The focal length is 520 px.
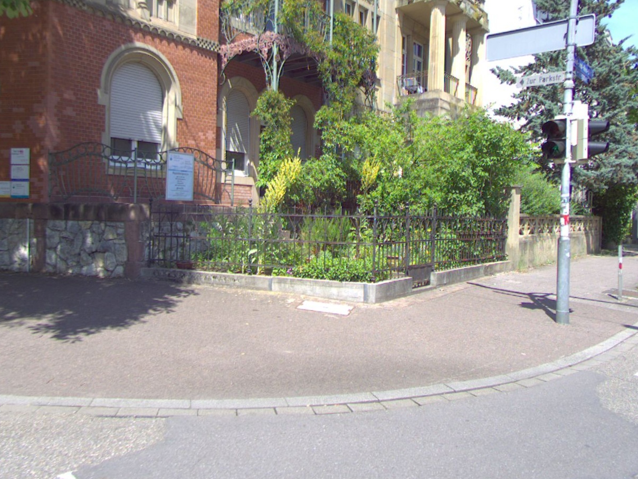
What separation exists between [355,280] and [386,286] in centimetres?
47

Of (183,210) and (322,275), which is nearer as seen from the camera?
(322,275)

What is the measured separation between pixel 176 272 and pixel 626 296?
8234 mm

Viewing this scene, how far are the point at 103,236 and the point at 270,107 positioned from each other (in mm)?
4821

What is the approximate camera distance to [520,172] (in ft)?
50.8

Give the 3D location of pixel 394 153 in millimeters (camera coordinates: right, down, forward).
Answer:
(2037, -2283, 14599)

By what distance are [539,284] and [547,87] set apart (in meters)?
11.1

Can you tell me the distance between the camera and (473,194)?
11880 millimetres

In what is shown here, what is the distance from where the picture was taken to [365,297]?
8178mm

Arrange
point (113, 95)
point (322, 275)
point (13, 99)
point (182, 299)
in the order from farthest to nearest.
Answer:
1. point (113, 95)
2. point (13, 99)
3. point (322, 275)
4. point (182, 299)

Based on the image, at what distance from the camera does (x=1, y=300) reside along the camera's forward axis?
7.10 meters

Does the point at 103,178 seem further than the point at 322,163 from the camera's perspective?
No

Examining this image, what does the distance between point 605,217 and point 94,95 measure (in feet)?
71.5

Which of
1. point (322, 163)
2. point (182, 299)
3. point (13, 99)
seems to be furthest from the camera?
point (322, 163)

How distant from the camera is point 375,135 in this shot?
577 inches

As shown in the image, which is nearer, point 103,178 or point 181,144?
point 103,178

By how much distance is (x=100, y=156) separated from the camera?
9.27 m

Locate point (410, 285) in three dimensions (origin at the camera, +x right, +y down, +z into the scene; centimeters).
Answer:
(150, 74, 898)

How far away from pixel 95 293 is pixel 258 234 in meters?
2.78

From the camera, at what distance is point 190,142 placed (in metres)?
12.3

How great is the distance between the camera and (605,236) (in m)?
24.1

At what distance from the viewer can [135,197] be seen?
9122 millimetres

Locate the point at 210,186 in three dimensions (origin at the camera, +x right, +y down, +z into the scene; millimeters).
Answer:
(-2725, -1283, 12903)
